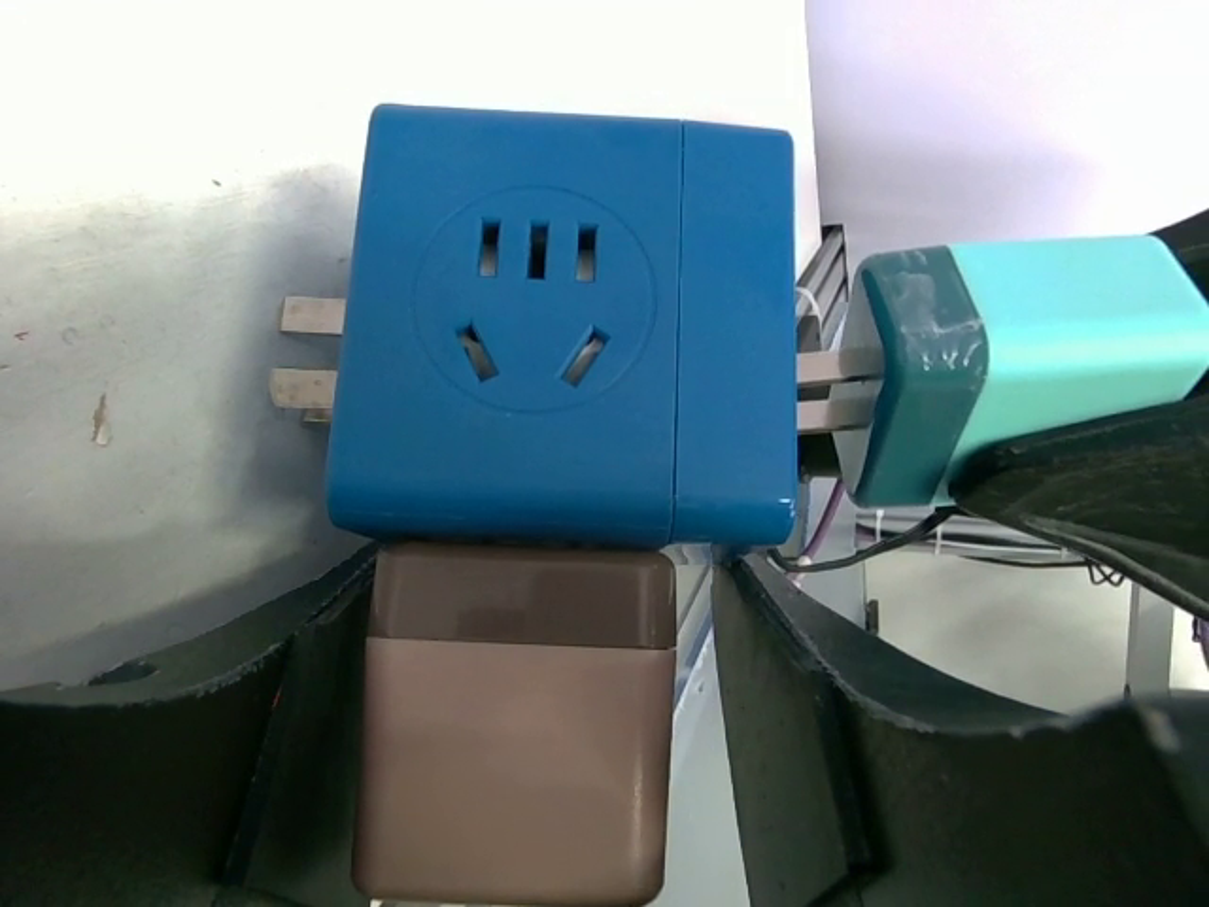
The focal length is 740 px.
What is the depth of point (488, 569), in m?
0.09
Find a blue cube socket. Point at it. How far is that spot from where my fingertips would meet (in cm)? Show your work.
Where the fingertips would meet: at (572, 546), depth: about 14.9 cm
Blue cube socket: at (569, 358), depth: about 9.3 cm
Ahead = object depth - fingertip depth = 9.3 - 14.9 = -5.6 cm
Right of the fingertips: about 0.2 cm
Down from the fingertips: about -3.0 cm
Total distance = sqrt(ahead^2 + right^2 + down^2) = sqrt((-5.6)^2 + 0.2^2 + (-3.0)^2) = 6.4 cm
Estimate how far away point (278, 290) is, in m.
0.12
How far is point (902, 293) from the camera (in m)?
0.10
